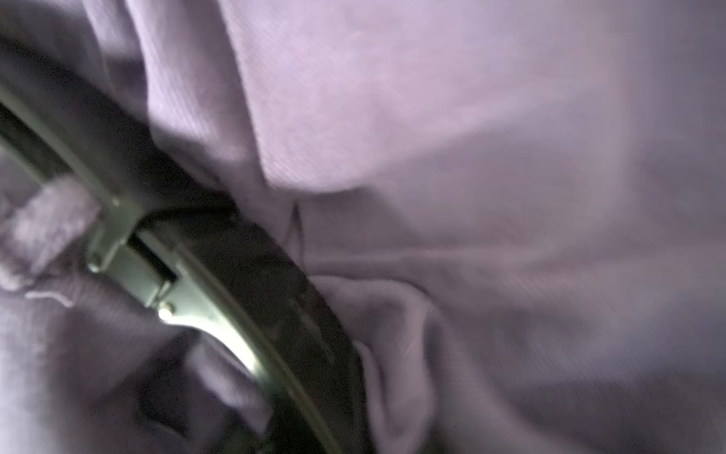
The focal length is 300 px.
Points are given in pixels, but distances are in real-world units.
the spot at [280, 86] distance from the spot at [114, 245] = 48 millimetres
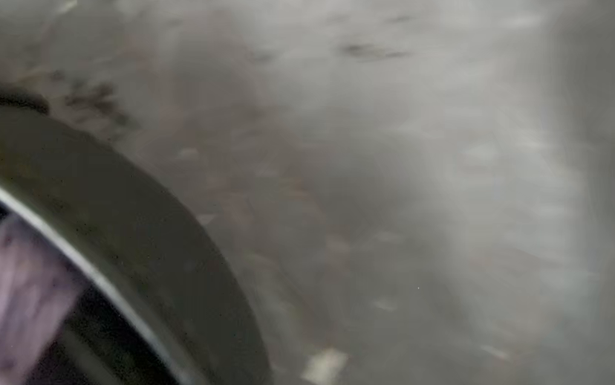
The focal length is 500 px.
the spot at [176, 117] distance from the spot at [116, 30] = 20 millimetres
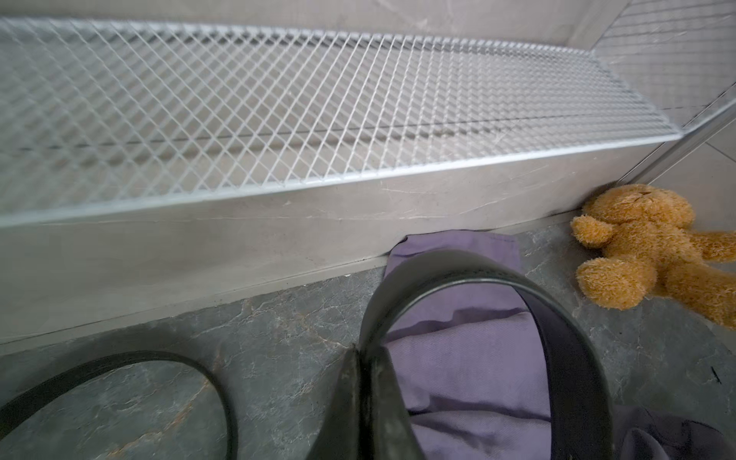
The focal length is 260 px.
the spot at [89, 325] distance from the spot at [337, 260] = 299 millimetres
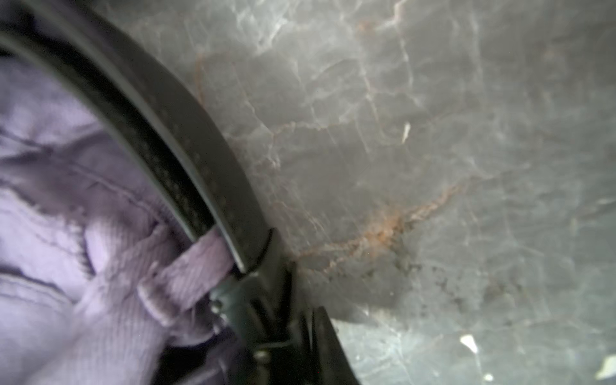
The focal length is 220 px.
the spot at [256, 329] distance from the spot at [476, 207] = 88 millimetres
